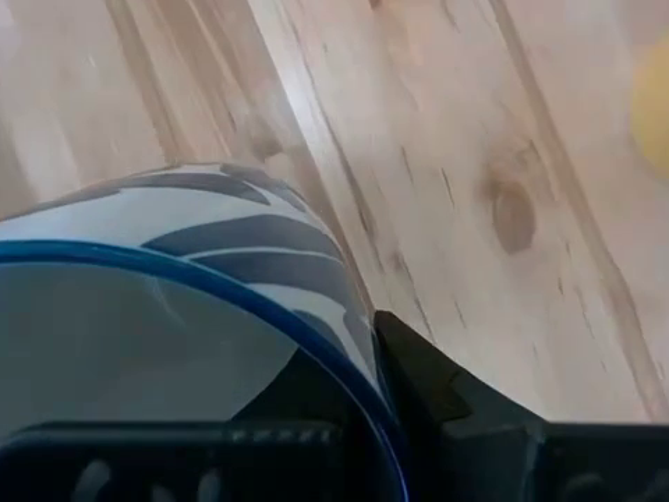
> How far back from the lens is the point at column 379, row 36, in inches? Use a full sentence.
Measured from the camera, the point at column 379, row 36 is 7.0 in away.
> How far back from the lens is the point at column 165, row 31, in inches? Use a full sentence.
Measured from the camera, the point at column 165, row 31 is 6.9 in away.
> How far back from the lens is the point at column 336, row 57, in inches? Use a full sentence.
Measured from the camera, the point at column 336, row 57 is 7.0 in away.
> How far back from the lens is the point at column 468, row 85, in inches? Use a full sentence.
Measured from the camera, the point at column 468, row 85 is 7.1 in away.
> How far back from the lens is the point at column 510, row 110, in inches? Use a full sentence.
Measured from the camera, the point at column 510, row 110 is 7.1 in away.
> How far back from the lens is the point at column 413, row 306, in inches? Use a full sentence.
Measured from the camera, the point at column 413, row 306 is 7.2 in away.
